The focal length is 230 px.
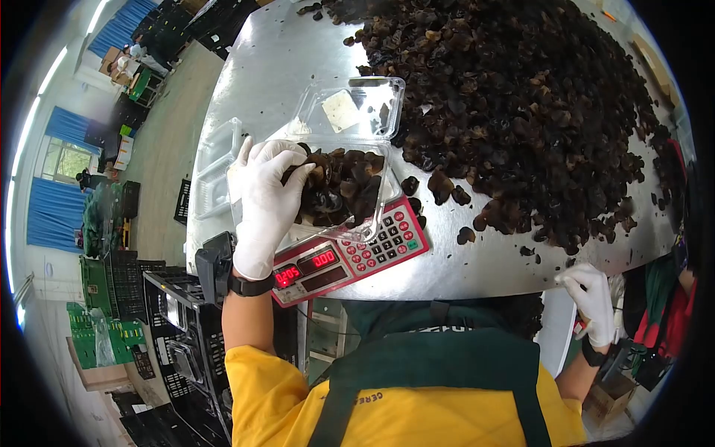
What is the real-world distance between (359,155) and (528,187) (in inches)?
11.44

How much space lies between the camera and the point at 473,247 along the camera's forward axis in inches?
14.20

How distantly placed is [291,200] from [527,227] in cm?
38.5

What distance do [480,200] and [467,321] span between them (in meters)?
0.210

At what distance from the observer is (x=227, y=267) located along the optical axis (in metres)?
0.248

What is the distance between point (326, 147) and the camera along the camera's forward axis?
13.57 inches

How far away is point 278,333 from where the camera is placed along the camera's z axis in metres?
0.646

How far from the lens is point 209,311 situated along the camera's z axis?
38.4 cm

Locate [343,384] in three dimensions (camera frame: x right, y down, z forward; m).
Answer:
(-0.011, 0.177, 0.199)

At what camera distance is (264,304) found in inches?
11.20

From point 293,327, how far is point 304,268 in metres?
0.444

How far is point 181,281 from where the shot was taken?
0.539m

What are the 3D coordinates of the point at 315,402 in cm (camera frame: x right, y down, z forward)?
(-4.3, 21.0, 19.8)

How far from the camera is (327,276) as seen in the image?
382 mm

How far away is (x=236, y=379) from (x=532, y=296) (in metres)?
1.341

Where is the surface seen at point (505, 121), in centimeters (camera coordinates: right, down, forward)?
(27.4, -17.5, 31.9)

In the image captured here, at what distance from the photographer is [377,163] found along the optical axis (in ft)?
0.970
